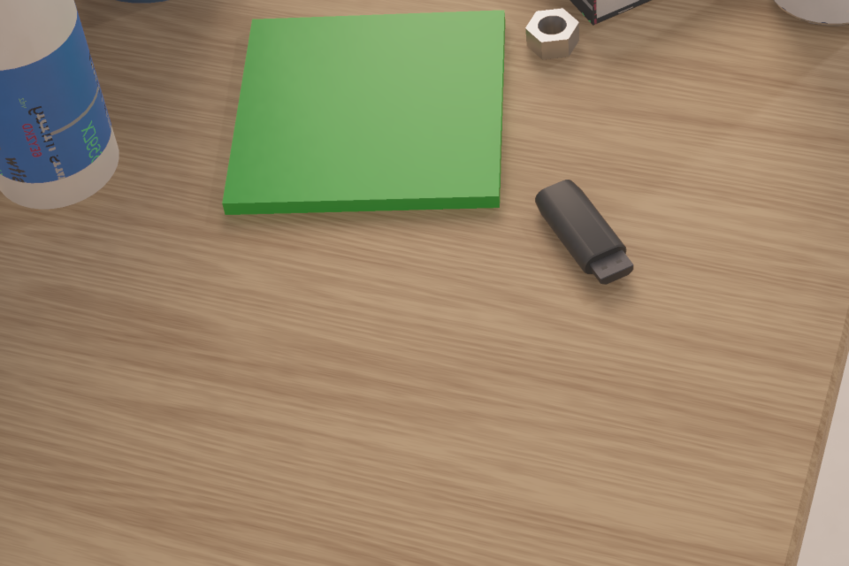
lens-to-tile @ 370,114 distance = 758 millimetres
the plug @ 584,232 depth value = 700 millimetres
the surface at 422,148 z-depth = 742 millimetres
